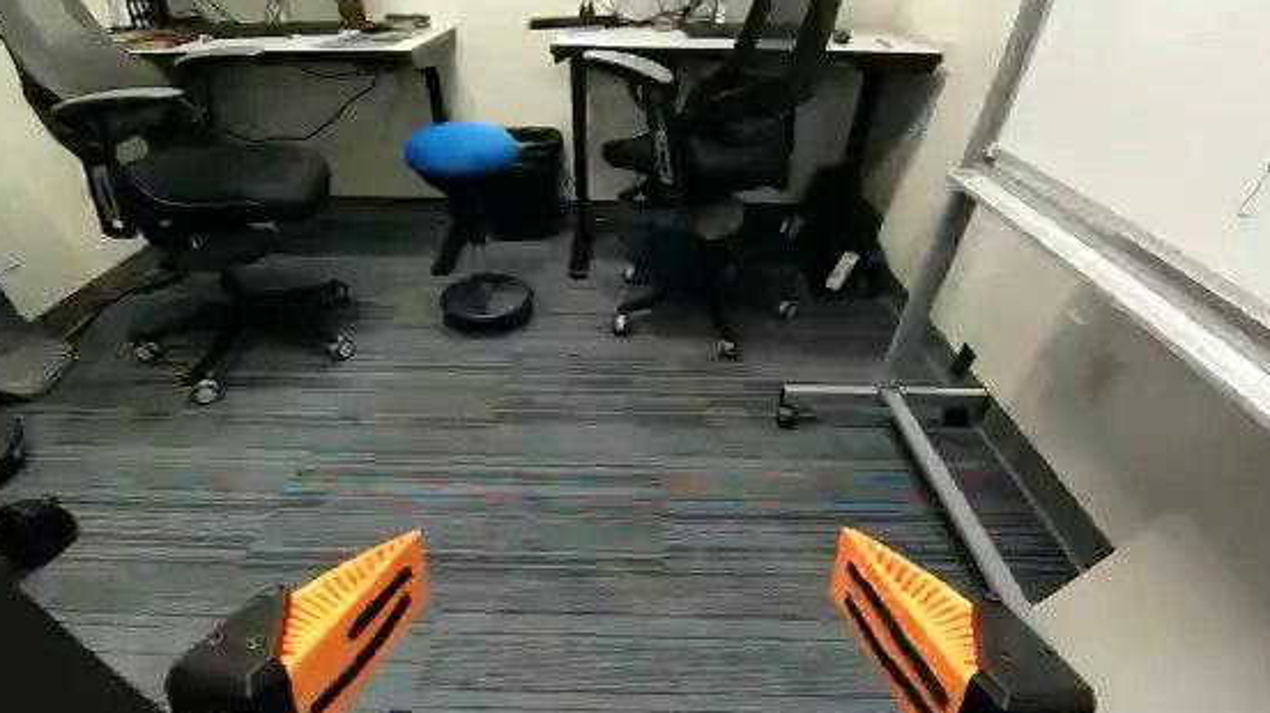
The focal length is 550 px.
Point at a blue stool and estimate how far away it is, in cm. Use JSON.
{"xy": [461, 157], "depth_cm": 149.1}
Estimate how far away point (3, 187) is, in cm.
171.0
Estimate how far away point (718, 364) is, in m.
1.74
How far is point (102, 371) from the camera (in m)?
1.69
